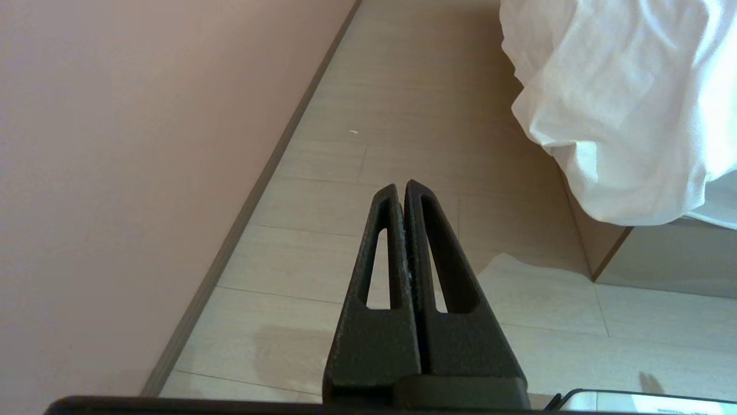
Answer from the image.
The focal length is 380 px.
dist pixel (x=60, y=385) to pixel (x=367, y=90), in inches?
49.9 inches.
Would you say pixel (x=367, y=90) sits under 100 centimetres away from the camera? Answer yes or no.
No.
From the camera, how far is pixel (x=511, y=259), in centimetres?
91.1 centimetres.
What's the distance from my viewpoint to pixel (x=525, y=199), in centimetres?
105.1 centimetres.
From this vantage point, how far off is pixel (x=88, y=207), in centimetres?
51.4 centimetres.
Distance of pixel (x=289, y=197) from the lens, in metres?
1.063 metres.
